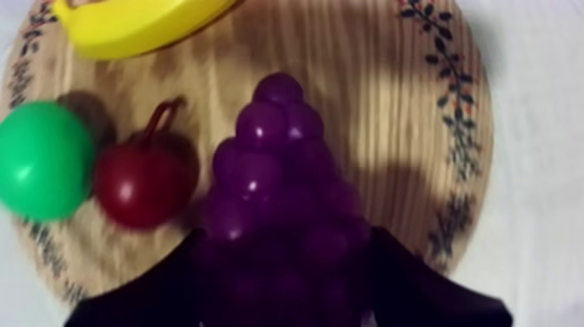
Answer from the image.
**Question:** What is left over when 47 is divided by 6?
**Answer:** The remainder is 5, because 6 times 7 is 42.

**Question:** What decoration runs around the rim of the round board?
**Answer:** The rim has a pattern of dark leafy vines with small reddish dots.

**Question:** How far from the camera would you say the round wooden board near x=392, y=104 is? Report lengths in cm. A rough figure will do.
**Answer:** 16

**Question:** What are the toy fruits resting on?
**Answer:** A round wooden board

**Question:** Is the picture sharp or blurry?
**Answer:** The picture is somewhat blurry, with soft edges on the objects.

